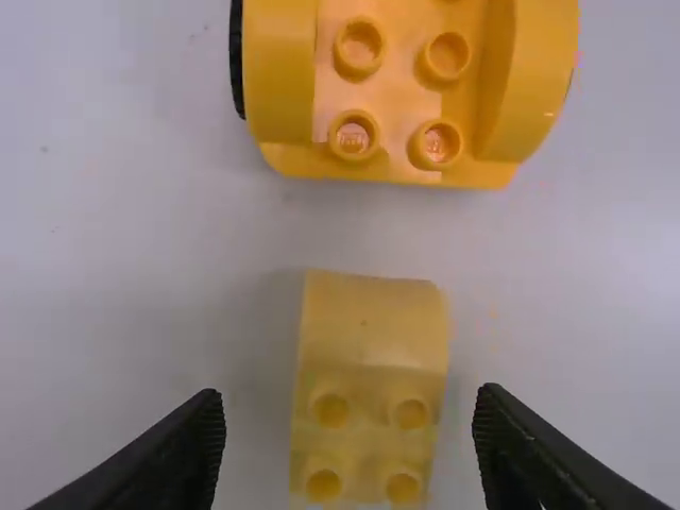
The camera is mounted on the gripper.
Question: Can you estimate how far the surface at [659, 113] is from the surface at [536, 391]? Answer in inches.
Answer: roughly 3 in

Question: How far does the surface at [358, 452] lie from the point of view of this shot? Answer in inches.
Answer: roughly 3 in

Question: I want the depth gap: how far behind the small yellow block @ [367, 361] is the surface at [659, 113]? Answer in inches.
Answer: roughly 1 in

